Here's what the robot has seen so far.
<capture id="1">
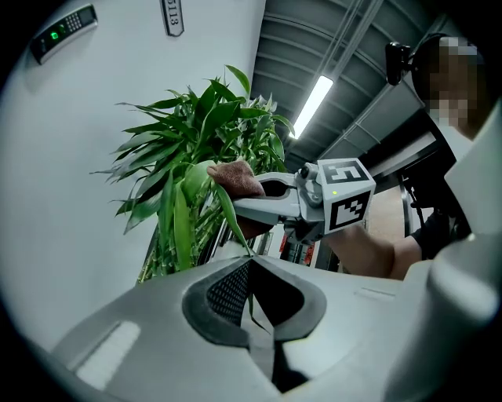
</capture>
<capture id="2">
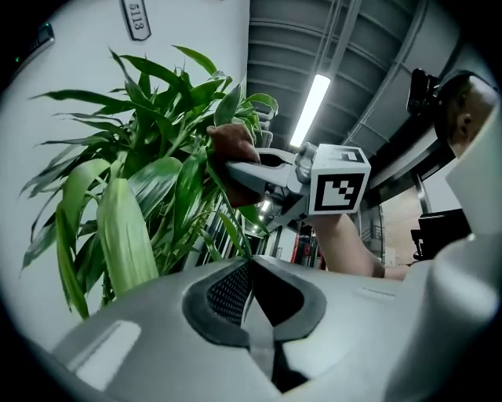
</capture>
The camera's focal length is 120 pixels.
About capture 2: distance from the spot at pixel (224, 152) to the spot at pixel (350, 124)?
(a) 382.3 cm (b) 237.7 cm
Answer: (b)
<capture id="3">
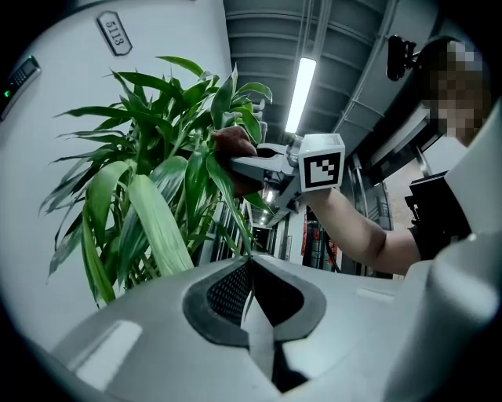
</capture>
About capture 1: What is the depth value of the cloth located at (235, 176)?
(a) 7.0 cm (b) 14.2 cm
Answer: (b)
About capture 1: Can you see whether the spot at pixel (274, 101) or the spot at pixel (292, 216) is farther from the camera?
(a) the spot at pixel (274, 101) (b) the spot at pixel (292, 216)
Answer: (a)
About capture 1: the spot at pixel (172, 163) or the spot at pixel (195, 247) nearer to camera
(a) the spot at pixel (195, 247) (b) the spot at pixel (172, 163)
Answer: (b)
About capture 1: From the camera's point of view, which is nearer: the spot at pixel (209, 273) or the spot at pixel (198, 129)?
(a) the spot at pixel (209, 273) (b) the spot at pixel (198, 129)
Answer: (a)
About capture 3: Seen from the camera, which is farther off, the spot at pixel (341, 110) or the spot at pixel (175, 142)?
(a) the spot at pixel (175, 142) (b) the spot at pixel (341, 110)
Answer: (b)
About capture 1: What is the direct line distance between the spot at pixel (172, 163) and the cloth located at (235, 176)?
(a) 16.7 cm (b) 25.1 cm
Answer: (a)
